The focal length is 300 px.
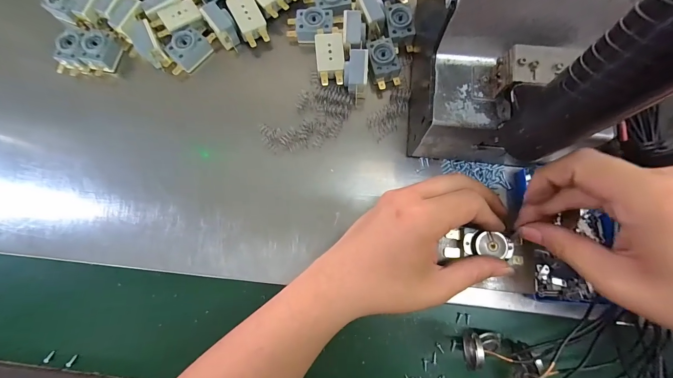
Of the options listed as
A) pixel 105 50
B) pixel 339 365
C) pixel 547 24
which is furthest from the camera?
pixel 105 50

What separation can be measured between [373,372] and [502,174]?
0.704ft

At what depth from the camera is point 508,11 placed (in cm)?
17.7

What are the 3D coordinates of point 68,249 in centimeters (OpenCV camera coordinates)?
(-26.0, 5.9, 28.8)

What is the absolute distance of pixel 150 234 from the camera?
28.0 cm

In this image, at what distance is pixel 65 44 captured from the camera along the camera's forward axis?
0.303 m

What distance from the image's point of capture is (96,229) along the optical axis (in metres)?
0.282

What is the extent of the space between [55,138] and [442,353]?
56.59 inches

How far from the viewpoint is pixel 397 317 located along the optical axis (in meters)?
0.273

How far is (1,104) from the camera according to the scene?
859 mm

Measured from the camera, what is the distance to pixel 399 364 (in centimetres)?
26.6

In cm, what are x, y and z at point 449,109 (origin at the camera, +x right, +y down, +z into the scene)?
(7.9, -5.5, 20.7)

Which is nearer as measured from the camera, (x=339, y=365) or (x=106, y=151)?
(x=339, y=365)

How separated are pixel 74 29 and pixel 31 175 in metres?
1.085

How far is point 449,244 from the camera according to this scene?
0.241 m

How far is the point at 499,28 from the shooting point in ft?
0.624

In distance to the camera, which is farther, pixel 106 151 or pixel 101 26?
pixel 106 151

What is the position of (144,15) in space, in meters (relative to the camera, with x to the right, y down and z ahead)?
(-0.197, -0.177, 0.304)

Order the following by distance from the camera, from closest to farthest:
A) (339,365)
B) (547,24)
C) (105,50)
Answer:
(547,24)
(339,365)
(105,50)

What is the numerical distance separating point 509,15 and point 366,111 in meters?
0.150

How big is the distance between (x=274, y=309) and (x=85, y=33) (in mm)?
346

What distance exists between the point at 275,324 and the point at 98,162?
4.789 feet

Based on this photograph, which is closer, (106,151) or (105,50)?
(105,50)
